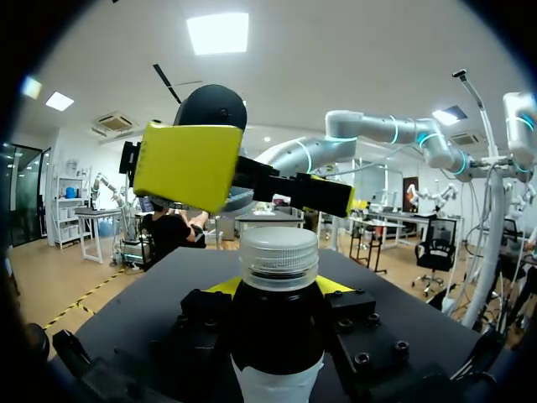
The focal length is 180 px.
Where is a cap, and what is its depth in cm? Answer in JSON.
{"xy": [278, 257], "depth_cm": 8.0}
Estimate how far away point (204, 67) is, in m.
1.574
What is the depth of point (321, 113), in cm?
293.7
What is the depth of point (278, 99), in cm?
254.6
